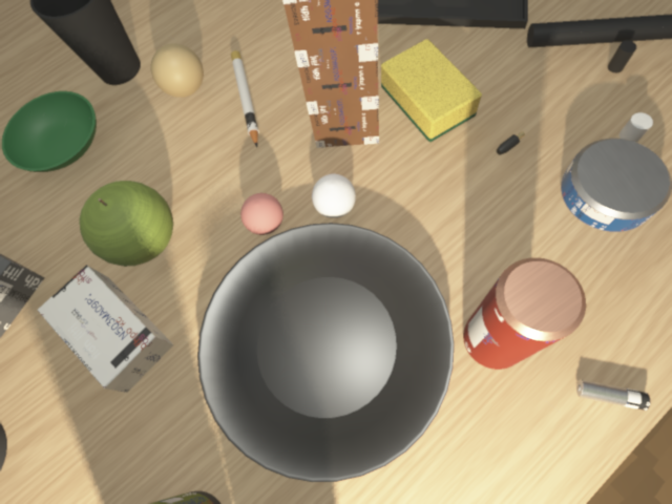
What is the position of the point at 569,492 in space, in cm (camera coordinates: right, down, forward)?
(18.0, 18.6, 35.0)

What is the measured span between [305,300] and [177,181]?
0.659ft

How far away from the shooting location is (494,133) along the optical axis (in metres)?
0.478

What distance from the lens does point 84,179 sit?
50.7cm

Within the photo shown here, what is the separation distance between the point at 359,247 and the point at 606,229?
0.749 ft

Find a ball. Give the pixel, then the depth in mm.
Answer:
(333, 195), 423 mm

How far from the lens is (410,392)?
1.238 ft

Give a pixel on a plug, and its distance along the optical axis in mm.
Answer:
(509, 143), 460 mm

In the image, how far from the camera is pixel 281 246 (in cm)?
43.0

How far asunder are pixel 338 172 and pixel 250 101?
137 mm

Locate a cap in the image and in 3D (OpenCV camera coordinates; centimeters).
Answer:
(622,57), at (29.8, -20.3, 47.3)

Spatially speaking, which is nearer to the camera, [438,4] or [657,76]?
[657,76]

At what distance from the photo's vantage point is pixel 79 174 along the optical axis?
1.673 feet

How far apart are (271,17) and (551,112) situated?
0.357m

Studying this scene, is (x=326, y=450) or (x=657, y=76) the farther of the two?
(x=657, y=76)

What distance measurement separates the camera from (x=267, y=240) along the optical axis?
16.88 inches

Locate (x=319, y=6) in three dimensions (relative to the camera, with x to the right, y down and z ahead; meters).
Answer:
(-0.012, -0.179, 0.331)

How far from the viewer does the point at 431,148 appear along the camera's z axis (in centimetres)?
47.9

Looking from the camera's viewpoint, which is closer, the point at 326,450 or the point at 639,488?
the point at 326,450

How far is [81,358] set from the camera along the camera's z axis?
0.388 m
